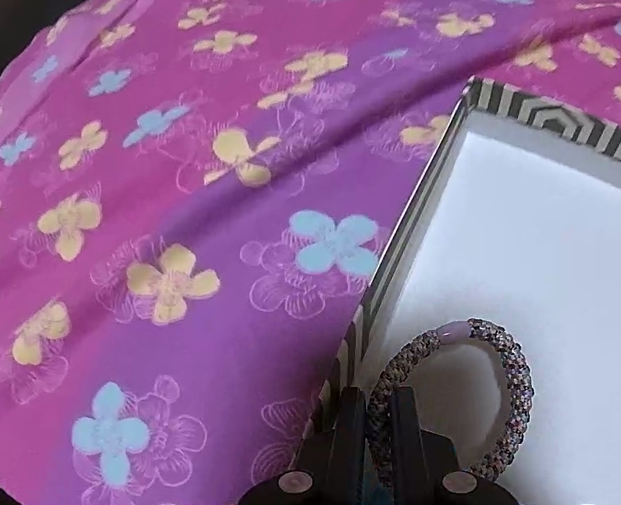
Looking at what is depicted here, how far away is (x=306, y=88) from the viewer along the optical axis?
21.2 cm

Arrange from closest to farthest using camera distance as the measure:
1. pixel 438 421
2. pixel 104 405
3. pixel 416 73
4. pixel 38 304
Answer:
pixel 438 421, pixel 104 405, pixel 38 304, pixel 416 73

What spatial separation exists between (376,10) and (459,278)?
241 mm

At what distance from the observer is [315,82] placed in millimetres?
213

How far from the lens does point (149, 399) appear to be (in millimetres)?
155

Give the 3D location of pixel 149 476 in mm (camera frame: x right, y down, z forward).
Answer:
(-66, 83, 138)

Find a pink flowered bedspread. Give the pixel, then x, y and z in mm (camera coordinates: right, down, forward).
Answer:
[174, 175], at (-68, -39, 200)

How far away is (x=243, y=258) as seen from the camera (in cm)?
18.1

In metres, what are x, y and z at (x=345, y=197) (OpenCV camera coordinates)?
(0.016, -0.025, 0.192)

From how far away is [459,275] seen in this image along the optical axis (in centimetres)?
16.1

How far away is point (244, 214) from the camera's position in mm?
192

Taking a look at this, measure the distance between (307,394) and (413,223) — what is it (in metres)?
0.074

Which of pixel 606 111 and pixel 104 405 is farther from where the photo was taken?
pixel 606 111

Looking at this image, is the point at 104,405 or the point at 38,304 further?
the point at 38,304

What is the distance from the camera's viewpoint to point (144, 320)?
17.3 centimetres

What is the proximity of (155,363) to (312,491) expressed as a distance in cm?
10.9

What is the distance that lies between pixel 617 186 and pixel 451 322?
4.79 inches

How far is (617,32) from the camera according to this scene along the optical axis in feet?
0.872
